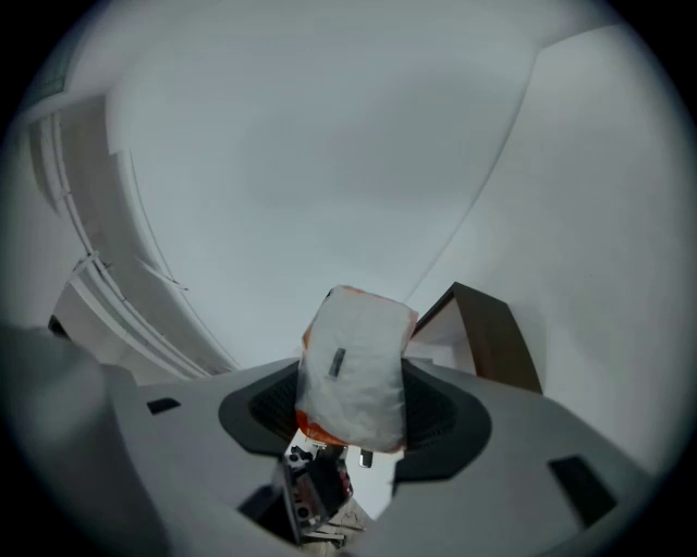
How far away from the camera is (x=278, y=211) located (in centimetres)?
43.1

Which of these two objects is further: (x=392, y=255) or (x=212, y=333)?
(x=212, y=333)

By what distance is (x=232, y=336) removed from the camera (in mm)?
1224

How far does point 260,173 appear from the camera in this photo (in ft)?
1.188

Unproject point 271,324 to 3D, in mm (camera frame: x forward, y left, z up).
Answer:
(872, 446, -256)

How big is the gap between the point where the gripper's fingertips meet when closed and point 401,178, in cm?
36.0

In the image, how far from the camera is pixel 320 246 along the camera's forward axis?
0.480m

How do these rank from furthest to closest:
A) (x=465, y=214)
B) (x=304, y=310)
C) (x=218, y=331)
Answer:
1. (x=218, y=331)
2. (x=304, y=310)
3. (x=465, y=214)

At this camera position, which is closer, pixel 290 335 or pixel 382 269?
pixel 382 269

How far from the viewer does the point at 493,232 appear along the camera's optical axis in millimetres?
240

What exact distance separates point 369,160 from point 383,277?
32.5 centimetres

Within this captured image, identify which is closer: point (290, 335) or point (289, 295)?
point (289, 295)

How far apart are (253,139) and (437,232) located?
1.699ft

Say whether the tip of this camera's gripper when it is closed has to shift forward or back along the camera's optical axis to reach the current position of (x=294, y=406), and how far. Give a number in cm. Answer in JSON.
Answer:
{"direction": "back", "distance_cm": 3.5}

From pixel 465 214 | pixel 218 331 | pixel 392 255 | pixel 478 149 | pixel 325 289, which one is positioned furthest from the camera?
pixel 218 331

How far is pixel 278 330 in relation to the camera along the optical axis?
2.930 ft

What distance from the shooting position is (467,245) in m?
0.312

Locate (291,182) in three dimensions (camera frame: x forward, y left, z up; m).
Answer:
(0.367, 0.147, 0.248)

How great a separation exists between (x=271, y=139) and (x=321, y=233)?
27.4cm

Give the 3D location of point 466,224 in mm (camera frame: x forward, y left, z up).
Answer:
(326, -272, 129)

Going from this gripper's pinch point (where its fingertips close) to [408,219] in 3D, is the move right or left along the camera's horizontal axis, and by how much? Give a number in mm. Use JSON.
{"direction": "right", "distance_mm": 149}

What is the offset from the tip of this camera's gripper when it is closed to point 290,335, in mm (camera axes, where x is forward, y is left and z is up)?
(797, 341, -272)

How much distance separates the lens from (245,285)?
70.1 cm

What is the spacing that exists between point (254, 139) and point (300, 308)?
2.076ft

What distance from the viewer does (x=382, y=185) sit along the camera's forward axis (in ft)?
1.088

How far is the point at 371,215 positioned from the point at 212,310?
1.307m

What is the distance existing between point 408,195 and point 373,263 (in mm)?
214
